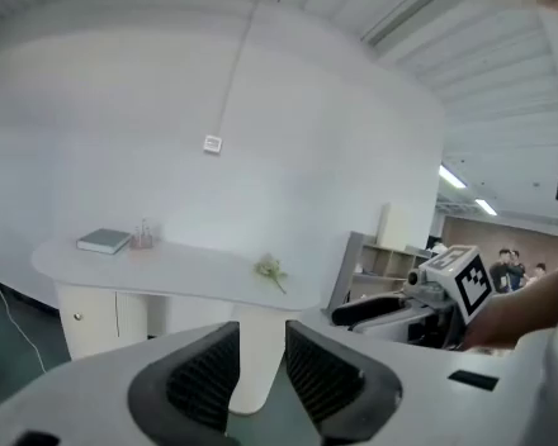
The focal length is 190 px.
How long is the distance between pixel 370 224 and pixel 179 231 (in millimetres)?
1329

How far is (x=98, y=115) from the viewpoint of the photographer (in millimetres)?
751

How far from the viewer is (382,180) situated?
1.387m

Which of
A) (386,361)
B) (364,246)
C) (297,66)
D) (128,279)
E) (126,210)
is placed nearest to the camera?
(386,361)

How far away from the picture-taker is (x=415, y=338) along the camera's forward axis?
6.25 inches

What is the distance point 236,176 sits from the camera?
3.472 feet

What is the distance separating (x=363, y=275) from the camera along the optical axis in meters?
1.350

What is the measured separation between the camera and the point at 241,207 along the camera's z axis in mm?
1089

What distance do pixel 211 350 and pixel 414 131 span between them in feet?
6.713

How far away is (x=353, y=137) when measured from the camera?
126.0 centimetres

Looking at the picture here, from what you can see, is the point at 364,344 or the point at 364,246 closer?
the point at 364,344

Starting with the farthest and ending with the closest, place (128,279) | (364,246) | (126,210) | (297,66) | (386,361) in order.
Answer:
1. (364,246)
2. (297,66)
3. (126,210)
4. (128,279)
5. (386,361)

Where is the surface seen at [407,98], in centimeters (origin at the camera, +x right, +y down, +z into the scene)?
(116.5, -111.3, 139.2)

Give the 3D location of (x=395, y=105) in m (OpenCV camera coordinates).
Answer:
(0.979, -0.975, 1.351)

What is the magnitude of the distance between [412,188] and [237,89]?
157.3cm

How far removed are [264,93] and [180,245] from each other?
3.386 ft

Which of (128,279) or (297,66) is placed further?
(297,66)

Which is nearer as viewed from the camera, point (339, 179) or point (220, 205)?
point (220, 205)

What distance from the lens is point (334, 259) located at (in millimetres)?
1336

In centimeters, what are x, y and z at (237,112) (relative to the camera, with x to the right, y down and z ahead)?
(-22.9, -64.7, 100.8)

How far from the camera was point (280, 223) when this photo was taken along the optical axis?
117.6 centimetres

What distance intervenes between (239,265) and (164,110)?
96.4cm

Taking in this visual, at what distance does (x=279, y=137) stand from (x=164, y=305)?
1.263 m
